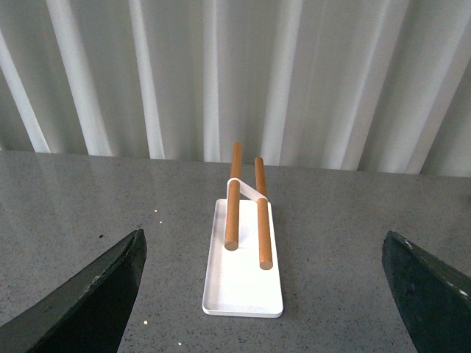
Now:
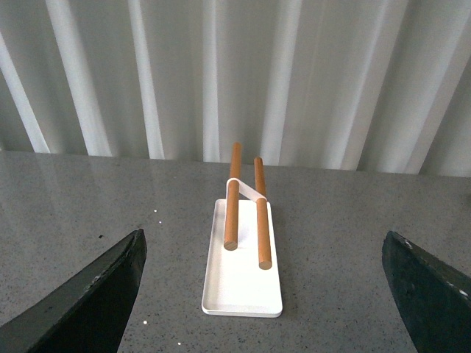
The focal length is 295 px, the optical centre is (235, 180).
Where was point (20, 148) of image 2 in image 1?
[21, 147]
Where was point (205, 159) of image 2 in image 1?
[206, 159]
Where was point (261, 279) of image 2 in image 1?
[262, 279]
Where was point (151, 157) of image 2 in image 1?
[151, 157]
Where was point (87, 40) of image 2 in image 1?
[88, 39]
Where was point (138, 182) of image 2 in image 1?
[139, 182]
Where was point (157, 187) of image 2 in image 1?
[158, 186]
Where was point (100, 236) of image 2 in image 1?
[100, 236]
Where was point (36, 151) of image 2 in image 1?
[36, 150]
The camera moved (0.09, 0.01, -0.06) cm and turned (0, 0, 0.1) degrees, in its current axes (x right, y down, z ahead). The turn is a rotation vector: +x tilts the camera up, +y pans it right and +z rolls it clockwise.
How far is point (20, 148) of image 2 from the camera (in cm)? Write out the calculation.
Match in image 1: (21, 147)
Lens distortion: small
Corrected for the turn = (21, 147) rotated by (0, 0, -0.1) degrees = (21, 147)
Shift in x = 21 − 20 = 1 px, too small to triangulate
Depth ≈ 76.7 cm
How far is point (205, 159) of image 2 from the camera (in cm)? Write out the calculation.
Match in image 1: (206, 159)
Lens distortion: small
Corrected for the turn = (206, 159) rotated by (0, 0, -0.1) degrees = (206, 159)
Shift in x = 206 − 205 = 1 px, too small to triangulate
Depth ≈ 75.4 cm
